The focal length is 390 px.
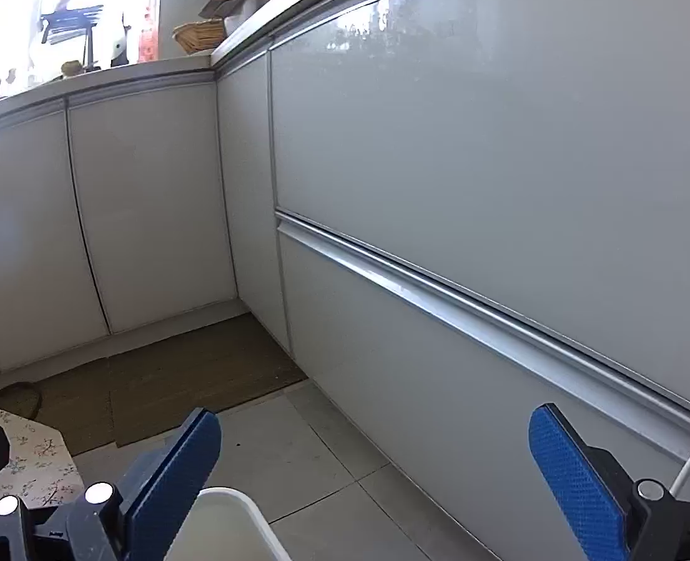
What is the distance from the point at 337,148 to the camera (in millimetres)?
456

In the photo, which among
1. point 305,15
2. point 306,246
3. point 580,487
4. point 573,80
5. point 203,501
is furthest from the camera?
point 306,246

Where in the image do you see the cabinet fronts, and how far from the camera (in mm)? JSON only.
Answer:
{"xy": [508, 173], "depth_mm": 261}

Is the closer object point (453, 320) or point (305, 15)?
point (453, 320)

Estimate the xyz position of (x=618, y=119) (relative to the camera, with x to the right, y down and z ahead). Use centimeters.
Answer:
(16.3, -10.2, 17.6)

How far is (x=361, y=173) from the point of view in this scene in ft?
1.400

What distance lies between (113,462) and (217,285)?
0.574m

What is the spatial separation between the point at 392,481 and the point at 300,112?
60.7cm

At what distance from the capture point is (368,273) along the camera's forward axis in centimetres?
45.6

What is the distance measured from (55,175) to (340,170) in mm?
760

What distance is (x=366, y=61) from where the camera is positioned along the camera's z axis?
1.211ft

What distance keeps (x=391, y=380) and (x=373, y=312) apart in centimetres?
8.9

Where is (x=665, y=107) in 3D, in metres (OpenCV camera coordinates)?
(0.179, -0.104, 0.146)

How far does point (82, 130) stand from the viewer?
0.723 meters

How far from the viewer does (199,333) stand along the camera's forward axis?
41.97 inches

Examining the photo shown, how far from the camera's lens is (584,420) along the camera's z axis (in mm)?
235

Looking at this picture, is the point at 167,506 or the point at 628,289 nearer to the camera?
the point at 167,506

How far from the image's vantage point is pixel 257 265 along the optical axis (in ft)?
2.798
